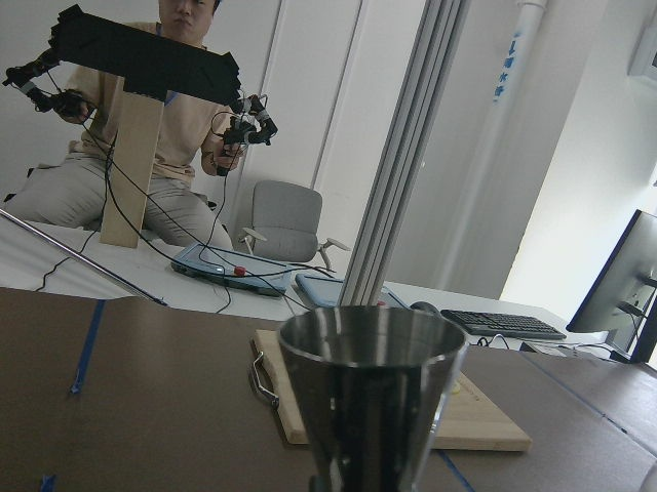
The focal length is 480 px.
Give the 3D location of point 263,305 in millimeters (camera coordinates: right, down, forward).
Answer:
(-156, 136, 1134)

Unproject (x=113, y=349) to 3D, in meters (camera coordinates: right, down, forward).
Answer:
(-0.263, 0.122, 0.582)

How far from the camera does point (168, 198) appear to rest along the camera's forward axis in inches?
63.09

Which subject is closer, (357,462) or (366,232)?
(357,462)

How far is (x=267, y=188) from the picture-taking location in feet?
8.36

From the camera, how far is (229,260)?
1.29 meters

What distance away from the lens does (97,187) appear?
4.977 feet

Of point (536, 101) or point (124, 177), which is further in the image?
point (536, 101)

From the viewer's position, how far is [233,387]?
1.875 feet

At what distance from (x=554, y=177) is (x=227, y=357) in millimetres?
2359

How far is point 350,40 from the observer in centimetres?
263.7

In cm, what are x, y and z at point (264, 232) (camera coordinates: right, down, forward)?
(-34.8, -8.9, 256.8)

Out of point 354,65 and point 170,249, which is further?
point 354,65

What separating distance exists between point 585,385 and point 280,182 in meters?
1.95

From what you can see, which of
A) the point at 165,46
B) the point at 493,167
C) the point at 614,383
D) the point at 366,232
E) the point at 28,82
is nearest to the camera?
the point at 366,232

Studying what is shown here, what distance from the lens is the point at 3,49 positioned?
2.09 metres

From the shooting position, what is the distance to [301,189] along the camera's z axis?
266.6 cm

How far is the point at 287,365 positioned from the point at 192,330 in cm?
50.7

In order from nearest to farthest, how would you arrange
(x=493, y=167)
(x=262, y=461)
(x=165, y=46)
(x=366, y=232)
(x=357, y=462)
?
(x=357, y=462), (x=262, y=461), (x=366, y=232), (x=165, y=46), (x=493, y=167)

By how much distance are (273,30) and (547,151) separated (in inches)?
61.62

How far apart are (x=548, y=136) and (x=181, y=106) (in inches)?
73.51

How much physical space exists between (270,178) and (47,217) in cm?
149.6

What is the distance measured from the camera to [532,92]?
262.0 centimetres
